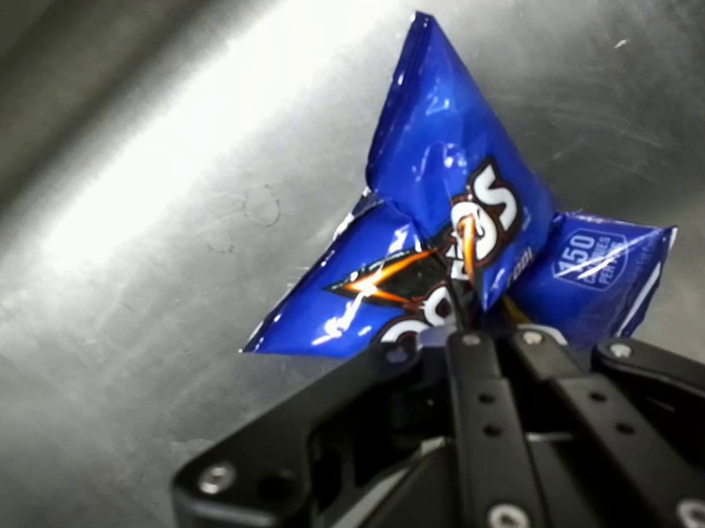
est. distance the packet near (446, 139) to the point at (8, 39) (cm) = 14.7
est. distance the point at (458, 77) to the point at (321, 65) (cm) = 7.4
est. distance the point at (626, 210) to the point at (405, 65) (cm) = 11.5
